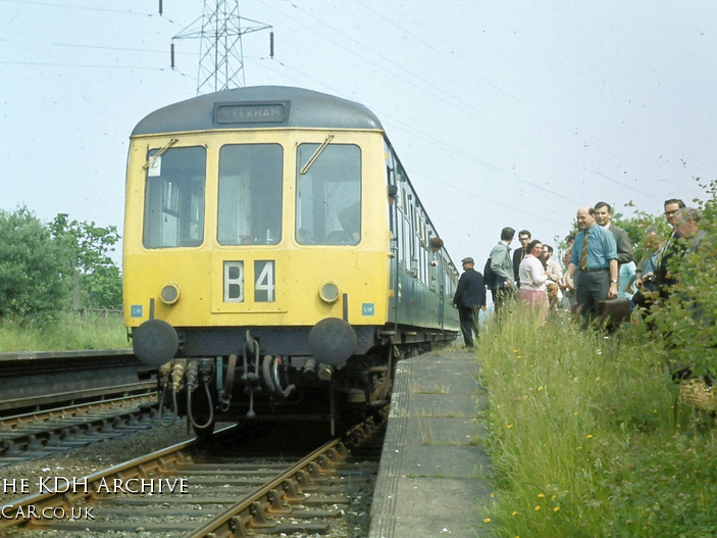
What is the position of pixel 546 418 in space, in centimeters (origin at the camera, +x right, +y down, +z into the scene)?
(119, 94, 642)

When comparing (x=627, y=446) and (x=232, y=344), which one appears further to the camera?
(x=232, y=344)

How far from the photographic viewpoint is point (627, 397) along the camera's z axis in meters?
7.44

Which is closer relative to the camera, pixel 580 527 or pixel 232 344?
pixel 580 527

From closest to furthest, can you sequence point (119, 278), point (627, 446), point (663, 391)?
point (627, 446)
point (663, 391)
point (119, 278)

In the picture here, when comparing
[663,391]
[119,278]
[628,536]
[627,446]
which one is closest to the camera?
[628,536]

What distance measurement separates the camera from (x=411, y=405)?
27.9ft

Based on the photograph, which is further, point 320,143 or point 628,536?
point 320,143

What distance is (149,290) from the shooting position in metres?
9.25

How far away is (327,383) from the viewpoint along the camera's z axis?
939 centimetres

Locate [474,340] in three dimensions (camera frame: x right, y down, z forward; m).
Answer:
(1.33, 0.81, 11.58)

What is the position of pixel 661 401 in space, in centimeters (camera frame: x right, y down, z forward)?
(212, 93, 712)

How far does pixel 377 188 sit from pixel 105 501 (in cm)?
383

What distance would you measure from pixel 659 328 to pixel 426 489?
1.85 metres

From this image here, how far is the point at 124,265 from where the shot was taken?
9.34 meters

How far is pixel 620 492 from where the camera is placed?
473 centimetres

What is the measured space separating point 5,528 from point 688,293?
421cm

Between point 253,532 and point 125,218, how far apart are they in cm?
408

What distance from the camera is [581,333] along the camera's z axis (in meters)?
9.71

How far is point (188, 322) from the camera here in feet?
29.8

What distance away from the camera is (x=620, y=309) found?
9553mm

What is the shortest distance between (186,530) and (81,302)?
62.4 metres

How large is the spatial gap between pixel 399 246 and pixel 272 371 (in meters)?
2.31
